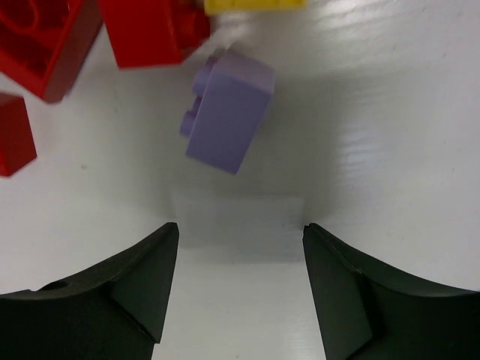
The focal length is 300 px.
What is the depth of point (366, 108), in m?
0.116
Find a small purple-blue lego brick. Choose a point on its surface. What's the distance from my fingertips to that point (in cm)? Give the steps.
Where the fingertips would meet: pixel (239, 226), depth: about 14.9 cm
Small purple-blue lego brick: pixel (234, 85), depth: about 8.7 cm
Forward = object depth - fingertip depth = 8.7 - 14.9 = -6.2 cm
Right of the fingertips: about -0.1 cm
Down from the fingertips: about -5.0 cm
Distance = sqrt(forward^2 + right^2 + down^2) = sqrt((-6.2)^2 + (-0.1)^2 + (-5.0)^2) = 8.0 cm
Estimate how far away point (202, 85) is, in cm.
9.5
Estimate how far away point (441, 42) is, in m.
0.101
